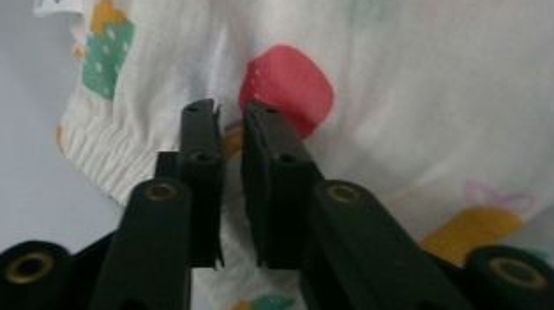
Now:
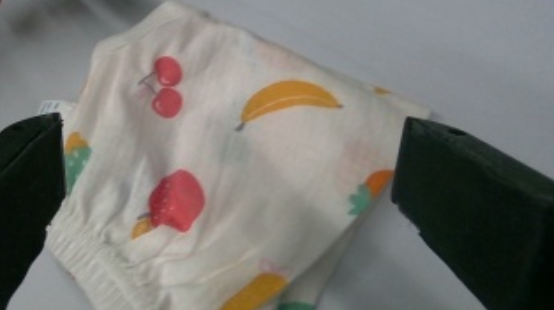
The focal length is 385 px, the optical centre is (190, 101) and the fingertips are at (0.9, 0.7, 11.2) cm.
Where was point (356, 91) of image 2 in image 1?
out of view
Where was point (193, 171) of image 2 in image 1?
[301, 46]
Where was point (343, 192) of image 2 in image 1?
out of view
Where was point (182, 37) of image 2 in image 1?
out of view
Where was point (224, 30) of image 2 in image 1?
out of view
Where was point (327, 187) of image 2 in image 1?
out of view
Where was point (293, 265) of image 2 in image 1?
[536, 191]
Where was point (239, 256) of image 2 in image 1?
[413, 177]
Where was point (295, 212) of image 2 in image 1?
[521, 97]
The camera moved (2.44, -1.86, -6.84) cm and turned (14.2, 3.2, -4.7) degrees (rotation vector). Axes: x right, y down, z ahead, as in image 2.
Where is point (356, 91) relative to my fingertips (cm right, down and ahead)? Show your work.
In image 1: out of view, so can't triangulate
Depth by eye ≈ 17.0 cm
Right of the camera = (x − centre x) × depth ÷ focal length = (356 − 190) × 17.0 ÷ 385 = 7.3 cm
Down from the camera = (y − centre y) × depth ÷ focal length = (91 − 101) × 17.0 ÷ 385 = -0.4 cm
Offset = (right, down, depth) − fingertips = (7.3, -0.4, 17.0) − (0.9, 0.7, 11.2) = (6.4, -1.1, 5.8) cm
Between the fingers? no
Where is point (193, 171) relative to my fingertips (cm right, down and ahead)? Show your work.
In image 1: (301, 46)
Lens distortion: small
With the camera's turn undone = (301, 46) rotated by (-14.2, -3.2, 4.7) degrees = (278, 150)
Parallax in x = 278 − 193 = 85 px
Pixels from centre = 278 − 190 = 88 px
Depth = (focal length × move right − pixels from centre × move ahead) ÷ parallax = (385 × 2.44 − 88 × (-6.84)) ÷ 85 = (939.4 − (-601.92)) ÷ 85 = 1541.32 ÷ 85 = 18.1 cm
Right of the camera = (x − centre x) × depth ÷ focal length = (193 − 190) × 18.1 ÷ 385 = 0.1 cm
Down from the camera = (y − centre y) × depth ÷ focal length = (171 − 101) × 18.1 ÷ 385 = 3.3 cm
Offset = (right, down, depth) − fingertips = (0.1, 3.3, 18.1) − (0.9, 0.7, 11.2) = (-0.8, 2.6, 6.9) cm
Between the fingers? no
